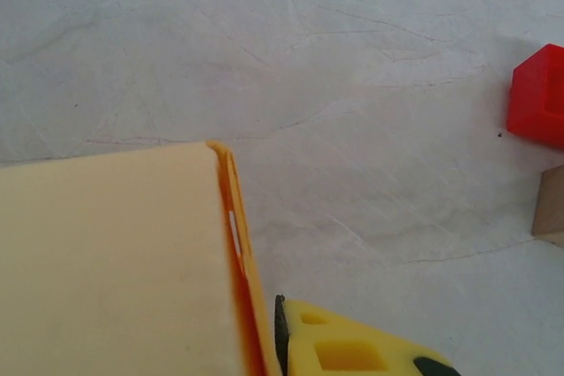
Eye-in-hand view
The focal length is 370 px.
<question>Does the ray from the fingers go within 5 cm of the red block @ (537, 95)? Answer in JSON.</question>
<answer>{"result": false}</answer>
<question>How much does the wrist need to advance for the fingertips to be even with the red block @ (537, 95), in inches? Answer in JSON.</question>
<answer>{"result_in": 3.0}</answer>
